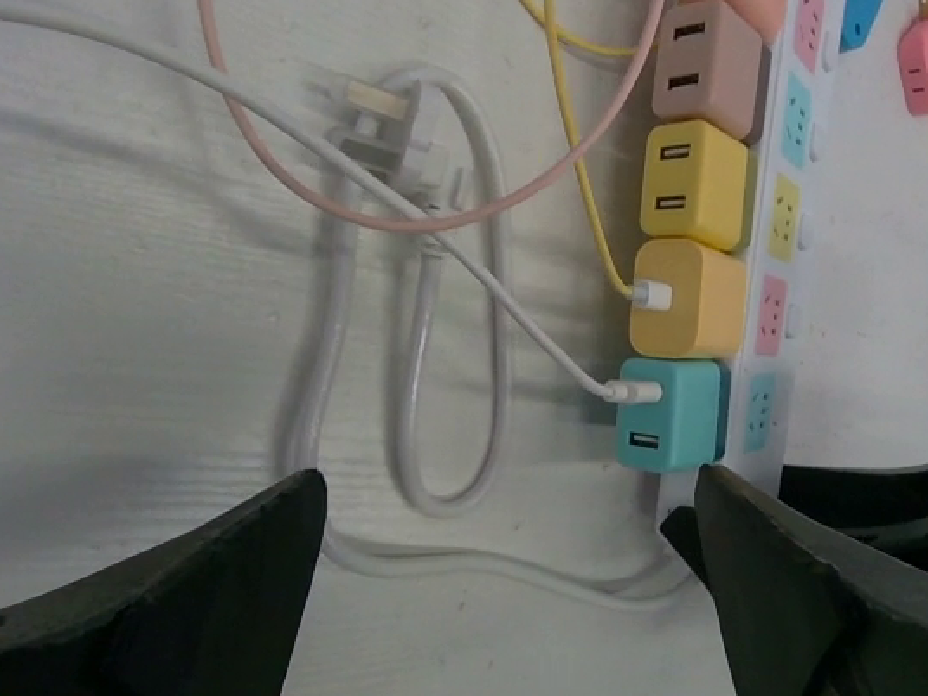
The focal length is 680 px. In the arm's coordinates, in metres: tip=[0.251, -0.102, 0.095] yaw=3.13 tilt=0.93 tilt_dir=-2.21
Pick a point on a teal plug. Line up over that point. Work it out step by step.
Teal plug: at (672, 414)
Where the gripper would land: (351, 409)
Gap right in the picture ≈ 0.097 m
Gap up in the picture ≈ -0.006 m
Picture right, in the arm's axes = (cos(yaw), sin(yaw)) = (cos(3.13), sin(3.13)) = (-1.000, 0.012)
Picture up, in the arm's axes = (-sin(yaw), cos(yaw)) = (-0.012, -1.000)
Move = gap right · picture right + gap up · picture up = 0.097 · (-1.000, 0.012) + (-0.006) · (-0.012, -1.000) = (-0.097, 0.007) m
Goal = tip + move = (0.251, -0.102) + (-0.097, 0.007) = (0.154, -0.095) m
Length of the move = √((-0.097)² + 0.007²) = 0.097 m
Lined up already (within 0.02 m)? 0.097 ≥ 0.02, so no
